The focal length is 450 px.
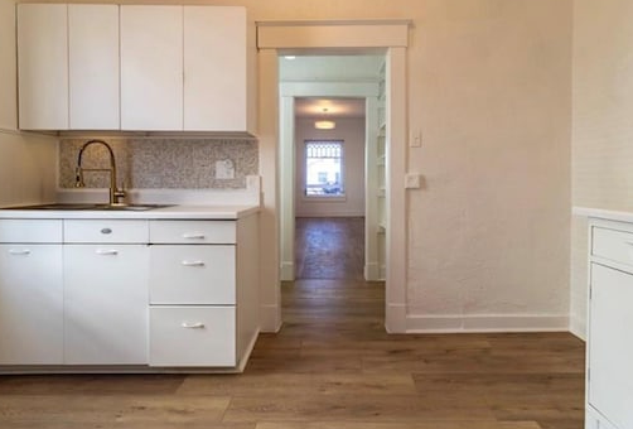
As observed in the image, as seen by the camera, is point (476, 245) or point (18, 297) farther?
point (476, 245)

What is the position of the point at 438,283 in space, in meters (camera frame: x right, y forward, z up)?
(0.81, 2.97, -0.46)

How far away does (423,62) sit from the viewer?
113 inches

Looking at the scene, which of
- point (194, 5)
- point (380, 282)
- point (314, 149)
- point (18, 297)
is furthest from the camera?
point (314, 149)

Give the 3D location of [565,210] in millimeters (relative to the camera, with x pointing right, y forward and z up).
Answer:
(1649, 2917, 31)

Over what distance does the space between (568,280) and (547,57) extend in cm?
147

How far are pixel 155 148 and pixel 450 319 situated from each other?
2252mm

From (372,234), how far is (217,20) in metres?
2.70

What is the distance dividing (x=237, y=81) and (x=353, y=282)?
2557mm

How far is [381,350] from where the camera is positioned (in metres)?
2.66

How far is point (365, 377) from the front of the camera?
2.28 metres

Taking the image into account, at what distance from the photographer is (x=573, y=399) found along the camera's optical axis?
203 cm

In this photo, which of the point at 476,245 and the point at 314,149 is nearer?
the point at 476,245

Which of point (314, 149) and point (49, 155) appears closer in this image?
point (49, 155)

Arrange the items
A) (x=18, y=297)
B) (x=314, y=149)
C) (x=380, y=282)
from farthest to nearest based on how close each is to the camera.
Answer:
(x=314, y=149) > (x=380, y=282) > (x=18, y=297)

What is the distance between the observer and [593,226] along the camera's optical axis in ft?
5.45

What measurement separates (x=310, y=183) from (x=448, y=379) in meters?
9.92

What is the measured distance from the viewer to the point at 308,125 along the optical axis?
37.9 feet

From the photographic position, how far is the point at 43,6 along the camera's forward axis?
2516 millimetres

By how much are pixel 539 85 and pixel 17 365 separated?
3.42 meters

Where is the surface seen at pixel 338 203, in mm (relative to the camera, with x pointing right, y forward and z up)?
(598, 11972, 296)

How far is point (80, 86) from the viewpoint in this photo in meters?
2.55

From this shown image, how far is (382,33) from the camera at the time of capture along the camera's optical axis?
9.28 ft
